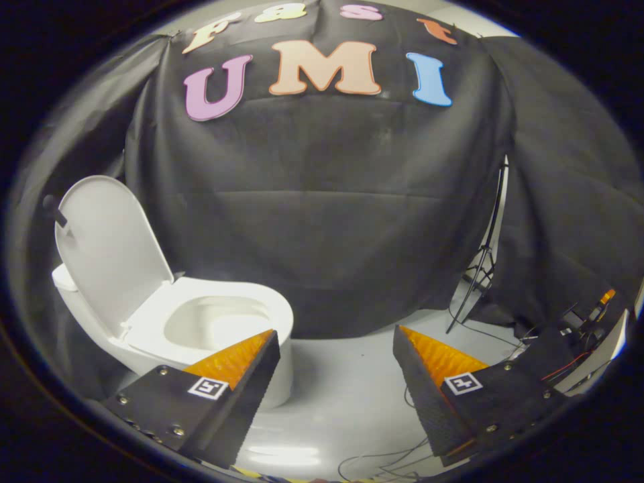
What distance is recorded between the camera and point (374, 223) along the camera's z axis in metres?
0.729

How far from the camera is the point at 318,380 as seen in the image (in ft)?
2.087

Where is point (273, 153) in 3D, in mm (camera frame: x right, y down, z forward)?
(-160, -324, 648)

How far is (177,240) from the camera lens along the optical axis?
807 millimetres

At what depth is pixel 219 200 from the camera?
727mm

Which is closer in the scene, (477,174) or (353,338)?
(477,174)

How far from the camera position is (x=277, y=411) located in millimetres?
486

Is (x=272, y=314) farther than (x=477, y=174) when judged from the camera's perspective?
No

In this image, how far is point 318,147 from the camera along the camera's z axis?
0.631 meters

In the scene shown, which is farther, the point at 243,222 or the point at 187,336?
the point at 243,222

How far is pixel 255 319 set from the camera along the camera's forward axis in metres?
0.608

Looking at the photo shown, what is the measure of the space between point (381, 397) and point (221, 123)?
122.6 centimetres

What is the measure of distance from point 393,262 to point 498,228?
1.847 ft

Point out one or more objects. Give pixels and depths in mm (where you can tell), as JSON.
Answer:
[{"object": "white toilet", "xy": [137, 349]}, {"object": "black stand", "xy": [484, 259], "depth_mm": 803}, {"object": "grey floor", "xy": [339, 389], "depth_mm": 594}, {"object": "seat ring", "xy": [208, 302]}]

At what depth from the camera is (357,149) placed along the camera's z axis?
62.8 centimetres

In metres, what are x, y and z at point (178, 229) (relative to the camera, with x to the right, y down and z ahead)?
(-0.607, -0.066, 0.783)

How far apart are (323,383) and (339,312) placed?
36.9 cm

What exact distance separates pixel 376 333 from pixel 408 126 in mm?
955
